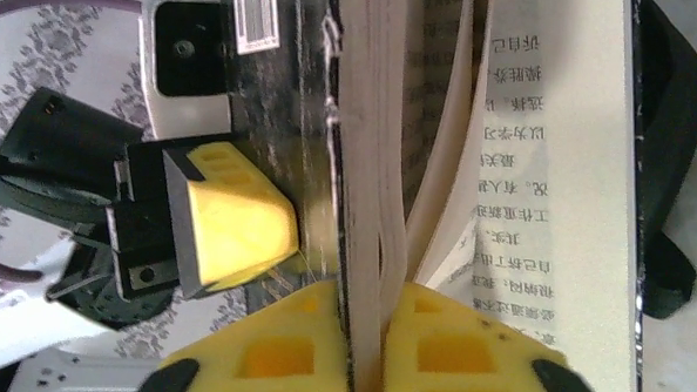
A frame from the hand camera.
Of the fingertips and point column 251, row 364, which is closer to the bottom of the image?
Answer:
point column 251, row 364
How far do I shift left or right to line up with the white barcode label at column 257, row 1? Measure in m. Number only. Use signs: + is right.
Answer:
-0.033
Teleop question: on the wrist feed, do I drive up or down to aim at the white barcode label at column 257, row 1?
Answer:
up
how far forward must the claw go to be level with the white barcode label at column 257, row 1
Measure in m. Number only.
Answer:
0.077
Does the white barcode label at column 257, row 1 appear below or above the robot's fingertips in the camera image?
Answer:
above
